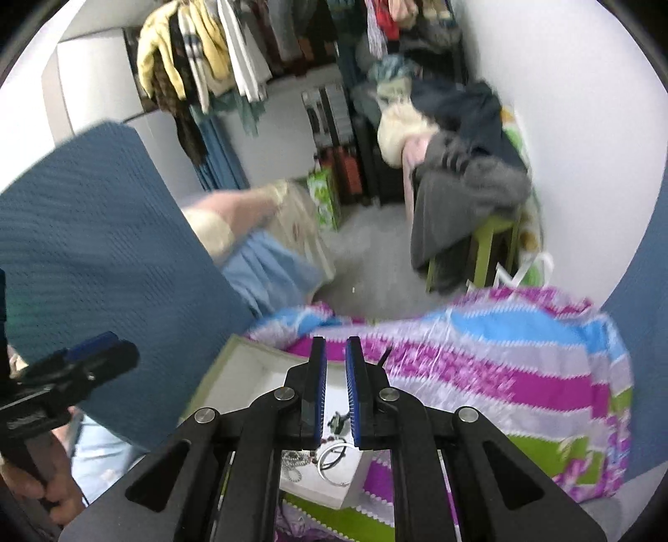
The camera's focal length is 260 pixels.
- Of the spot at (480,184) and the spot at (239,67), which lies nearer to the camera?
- the spot at (480,184)
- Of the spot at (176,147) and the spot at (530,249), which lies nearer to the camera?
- the spot at (530,249)
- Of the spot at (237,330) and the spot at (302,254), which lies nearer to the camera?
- the spot at (237,330)
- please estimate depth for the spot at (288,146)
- 2.077 meters
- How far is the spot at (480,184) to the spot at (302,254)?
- 0.598 meters
